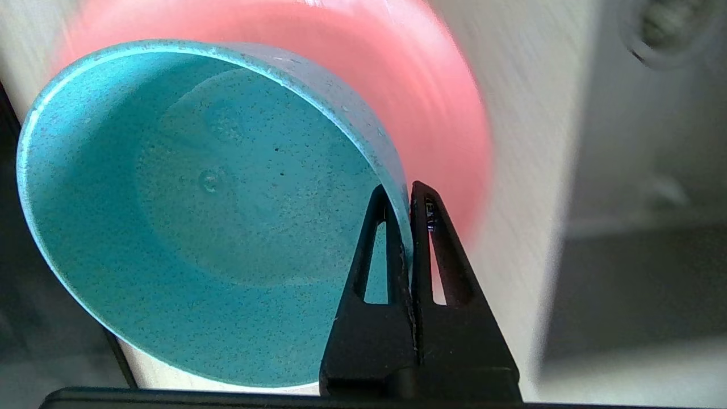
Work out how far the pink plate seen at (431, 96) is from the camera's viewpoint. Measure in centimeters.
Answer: 18.6
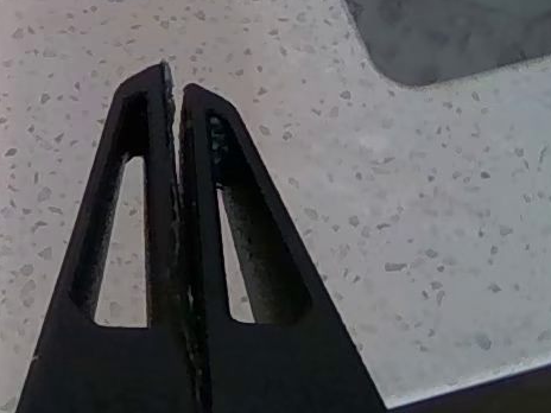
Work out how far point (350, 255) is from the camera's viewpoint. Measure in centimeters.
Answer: 27.4
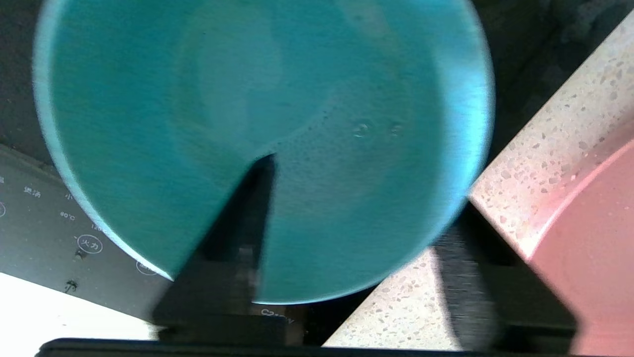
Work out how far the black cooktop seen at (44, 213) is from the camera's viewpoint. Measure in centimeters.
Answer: 15.8
